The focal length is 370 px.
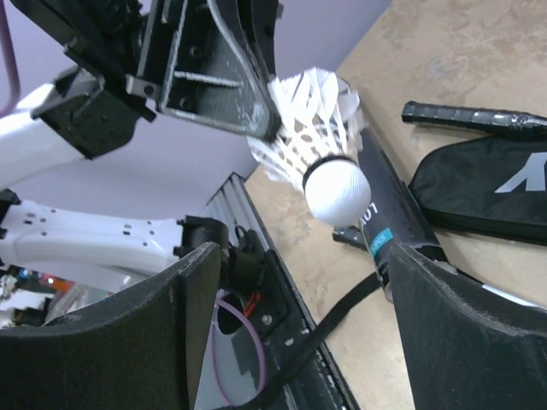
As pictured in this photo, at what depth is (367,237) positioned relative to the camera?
36.2 cm

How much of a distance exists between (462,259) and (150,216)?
64.5 cm

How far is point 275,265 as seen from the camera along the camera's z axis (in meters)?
0.574

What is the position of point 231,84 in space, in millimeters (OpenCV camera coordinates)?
(-21, -61, 193)

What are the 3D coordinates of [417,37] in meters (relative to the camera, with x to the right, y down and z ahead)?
(0.227, -0.264, 0.566)

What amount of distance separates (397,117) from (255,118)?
40.2 centimetres

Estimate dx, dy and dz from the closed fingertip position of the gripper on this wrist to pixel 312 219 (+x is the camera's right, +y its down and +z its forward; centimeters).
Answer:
(4.8, 0.4, 41.7)

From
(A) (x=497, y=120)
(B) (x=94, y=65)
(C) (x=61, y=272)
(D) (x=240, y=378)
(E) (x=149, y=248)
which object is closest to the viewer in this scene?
(B) (x=94, y=65)

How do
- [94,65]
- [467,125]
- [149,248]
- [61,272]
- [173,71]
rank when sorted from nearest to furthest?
[173,71] < [94,65] < [467,125] < [149,248] < [61,272]

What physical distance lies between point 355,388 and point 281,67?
0.566 meters

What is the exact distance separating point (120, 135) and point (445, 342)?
312 mm

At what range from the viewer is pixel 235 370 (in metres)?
0.536

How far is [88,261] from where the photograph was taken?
47.2 centimetres

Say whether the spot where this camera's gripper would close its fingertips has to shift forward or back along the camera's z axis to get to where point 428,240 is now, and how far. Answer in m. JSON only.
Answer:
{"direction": "forward", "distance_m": 0.171}

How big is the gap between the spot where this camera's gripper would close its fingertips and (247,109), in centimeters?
7.7

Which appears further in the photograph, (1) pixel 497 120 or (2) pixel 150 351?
(1) pixel 497 120

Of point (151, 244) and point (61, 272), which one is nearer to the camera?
point (151, 244)

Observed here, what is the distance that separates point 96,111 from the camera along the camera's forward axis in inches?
12.10

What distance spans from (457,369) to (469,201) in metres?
0.333

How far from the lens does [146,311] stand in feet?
0.276

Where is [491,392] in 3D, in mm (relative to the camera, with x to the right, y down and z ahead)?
(39, 34, 63)

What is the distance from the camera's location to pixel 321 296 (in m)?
0.483

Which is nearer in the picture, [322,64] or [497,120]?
[497,120]

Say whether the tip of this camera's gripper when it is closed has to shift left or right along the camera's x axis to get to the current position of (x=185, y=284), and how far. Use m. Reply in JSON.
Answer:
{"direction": "left", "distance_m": 0.037}

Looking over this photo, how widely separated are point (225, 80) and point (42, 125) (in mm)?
211

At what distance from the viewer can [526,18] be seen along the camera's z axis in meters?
0.428

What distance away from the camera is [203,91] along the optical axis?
217 mm
